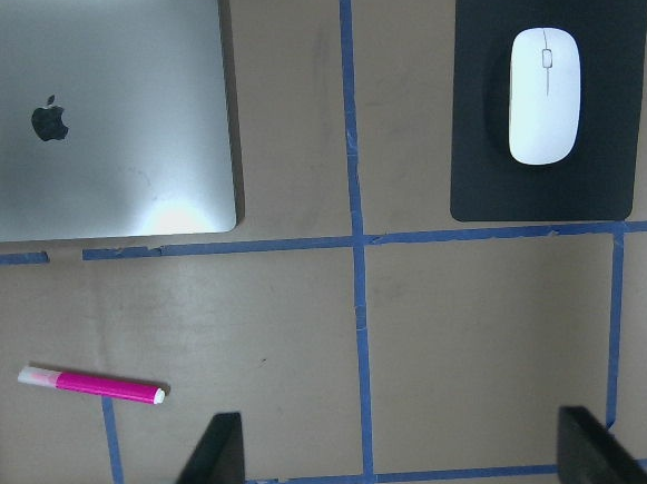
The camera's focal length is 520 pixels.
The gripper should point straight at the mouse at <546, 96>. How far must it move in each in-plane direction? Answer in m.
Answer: 0.141 m to the right and 0.145 m up
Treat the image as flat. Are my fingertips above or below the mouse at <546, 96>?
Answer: below
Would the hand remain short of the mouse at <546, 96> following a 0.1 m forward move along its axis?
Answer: yep
